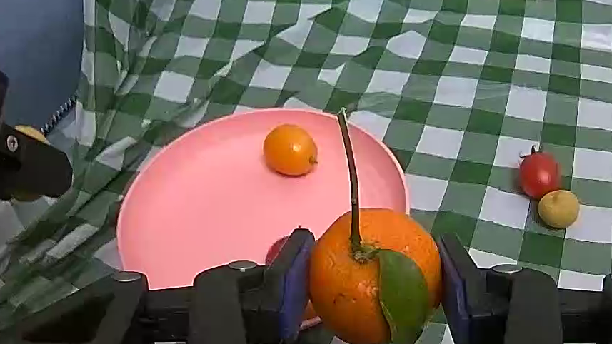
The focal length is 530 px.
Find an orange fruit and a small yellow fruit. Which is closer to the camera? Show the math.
Orange fruit: pixel (288, 148), depth ≈ 38.2 cm
Small yellow fruit: pixel (558, 209), depth ≈ 33.4 cm
Depths: 33.4 < 38.2
Answer: small yellow fruit
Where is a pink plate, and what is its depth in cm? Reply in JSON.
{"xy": [205, 206], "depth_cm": 36.9}
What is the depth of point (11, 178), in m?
0.14
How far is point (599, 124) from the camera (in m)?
0.41
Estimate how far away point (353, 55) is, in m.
0.51
